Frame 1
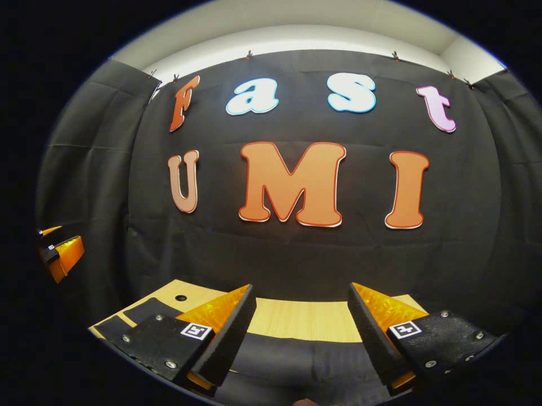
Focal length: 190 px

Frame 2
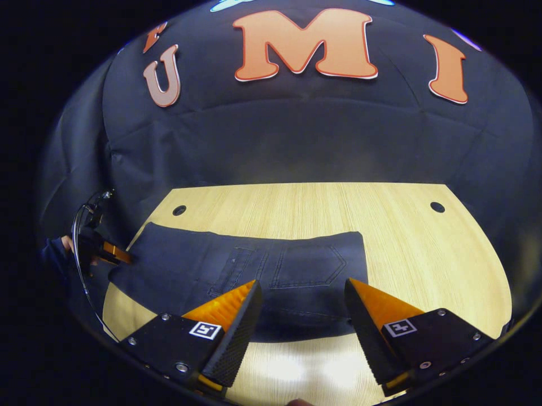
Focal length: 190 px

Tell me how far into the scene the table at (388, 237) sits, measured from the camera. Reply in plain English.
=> Relative to the camera, the table at (388, 237) sits at a depth of 34.9 centimetres.
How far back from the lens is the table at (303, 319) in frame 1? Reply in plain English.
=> The distance between the camera and the table at (303, 319) in frame 1 comes out to 57.5 centimetres.
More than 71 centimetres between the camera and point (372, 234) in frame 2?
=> no
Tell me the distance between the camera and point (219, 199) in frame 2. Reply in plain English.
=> The estimated depth of point (219, 199) in frame 2 from the camera is 60.9 centimetres.
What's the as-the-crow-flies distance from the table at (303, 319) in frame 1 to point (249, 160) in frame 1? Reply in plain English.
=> The straight-line distance between the table at (303, 319) in frame 1 and point (249, 160) in frame 1 is 74.6 centimetres.
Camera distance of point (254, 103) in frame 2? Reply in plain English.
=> The depth at point (254, 103) in frame 2 is 43.4 centimetres.
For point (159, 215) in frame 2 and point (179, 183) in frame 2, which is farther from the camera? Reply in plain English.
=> Comparing point (159, 215) in frame 2 with point (179, 183) in frame 2, the object at greater depth is point (179, 183) in frame 2.
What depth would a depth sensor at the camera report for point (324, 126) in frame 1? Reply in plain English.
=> Relative to the camera, point (324, 126) in frame 1 sits at a depth of 59.8 centimetres.
